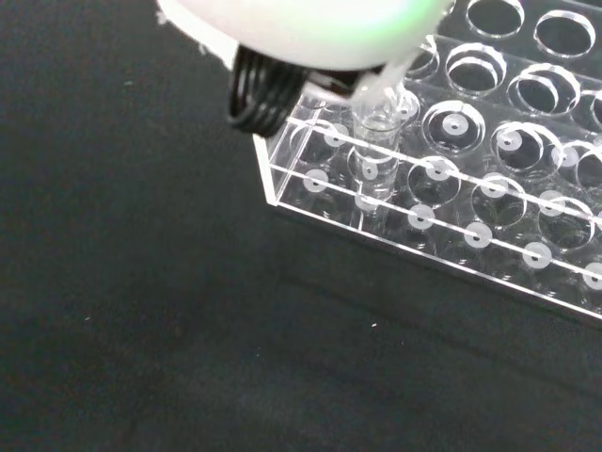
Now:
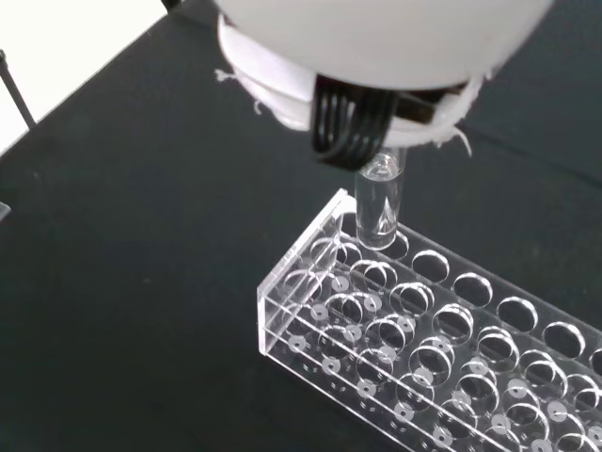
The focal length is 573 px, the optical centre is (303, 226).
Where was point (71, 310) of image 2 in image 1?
[34, 131]
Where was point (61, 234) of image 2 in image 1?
[8, 44]
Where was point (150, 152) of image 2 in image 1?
out of view
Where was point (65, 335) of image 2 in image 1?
[30, 161]
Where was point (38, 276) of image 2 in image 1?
out of view
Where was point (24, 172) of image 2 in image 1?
out of view
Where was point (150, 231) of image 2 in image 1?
[120, 29]
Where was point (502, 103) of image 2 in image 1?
out of view
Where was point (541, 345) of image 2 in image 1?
out of view
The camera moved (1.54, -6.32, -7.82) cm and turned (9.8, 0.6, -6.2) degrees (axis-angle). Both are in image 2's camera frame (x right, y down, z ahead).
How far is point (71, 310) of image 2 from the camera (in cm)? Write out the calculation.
Same point in image 1: (34, 131)
Lens distortion: small
Corrected for the turn = (34, 131) rotated by (-9.8, -0.6, 6.2) degrees = (38, 201)
Disparity in y = 201 - 310 = -109 px
Pixels from centre = 201 - 226 = -25 px
Depth = (focal length * move down - pixels from centre * move ahead) / disparity = (573 * (-6.32) - (-25) * (-7.82)) / (-109) = (-3621.36 - 195.5) / (-109) = -3816.86 / (-109) = 35.0 cm
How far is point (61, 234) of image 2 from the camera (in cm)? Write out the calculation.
Same point in image 1: (8, 44)
Lens distortion: small
Corrected for the turn = (8, 44) rotated by (-9.8, -0.6, 6.2) degrees = (29, 117)
Disparity in y = 117 - 234 = -117 px
Pixels from centre = 117 - 226 = -109 px
Depth = (focal length * move down - pixels from centre * move ahead) / disparity = (573 * (-6.32) - (-109) * (-7.82)) / (-117) = (-3621.36 - 852.38) / (-117) = -4473.74 / (-117) = 38.2 cm
